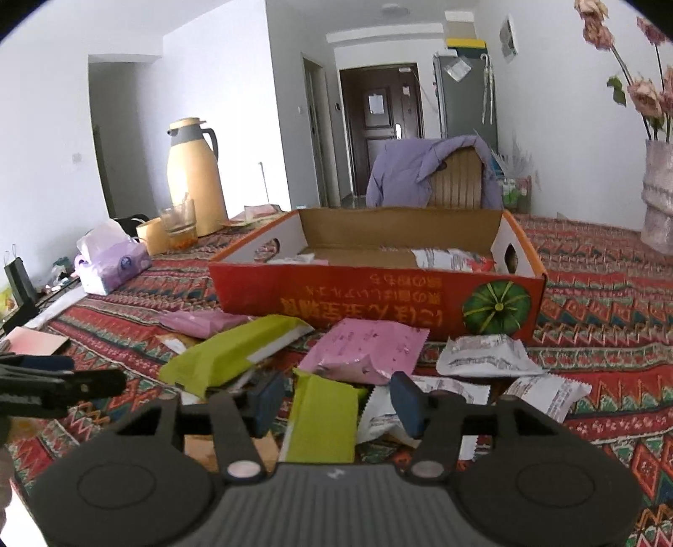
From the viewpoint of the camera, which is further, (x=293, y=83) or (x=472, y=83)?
(x=293, y=83)

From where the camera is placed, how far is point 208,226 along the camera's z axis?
70.9 centimetres

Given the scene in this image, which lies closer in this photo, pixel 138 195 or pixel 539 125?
pixel 539 125

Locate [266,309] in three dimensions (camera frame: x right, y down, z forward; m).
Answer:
(-0.072, 0.006, 0.311)

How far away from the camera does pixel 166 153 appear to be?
2.831 m

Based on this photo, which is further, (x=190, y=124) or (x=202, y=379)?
(x=190, y=124)

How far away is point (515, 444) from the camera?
2.39 inches

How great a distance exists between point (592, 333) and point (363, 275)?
0.241 metres

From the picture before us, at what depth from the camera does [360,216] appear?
472 mm

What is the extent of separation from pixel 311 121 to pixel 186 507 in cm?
387.5

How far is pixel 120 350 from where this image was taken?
0.304 metres

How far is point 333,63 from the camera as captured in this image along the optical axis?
3606 millimetres

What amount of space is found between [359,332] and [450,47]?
3369mm

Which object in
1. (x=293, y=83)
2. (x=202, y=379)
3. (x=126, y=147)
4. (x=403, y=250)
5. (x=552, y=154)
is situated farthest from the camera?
(x=126, y=147)

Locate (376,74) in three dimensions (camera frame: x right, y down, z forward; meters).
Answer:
(0.573, -3.377, 3.674)

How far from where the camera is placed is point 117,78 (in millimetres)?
2407

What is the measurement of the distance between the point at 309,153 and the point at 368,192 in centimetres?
230.9

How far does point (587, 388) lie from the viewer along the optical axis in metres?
0.159

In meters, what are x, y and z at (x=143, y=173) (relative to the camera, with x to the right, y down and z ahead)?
(-2.354, -1.578, 3.029)

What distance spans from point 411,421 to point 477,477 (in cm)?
4.0

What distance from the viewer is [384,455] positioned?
17.3cm

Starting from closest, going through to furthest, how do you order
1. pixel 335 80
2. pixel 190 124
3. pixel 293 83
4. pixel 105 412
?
1. pixel 105 412
2. pixel 190 124
3. pixel 293 83
4. pixel 335 80

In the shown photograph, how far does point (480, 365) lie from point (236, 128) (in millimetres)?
3098
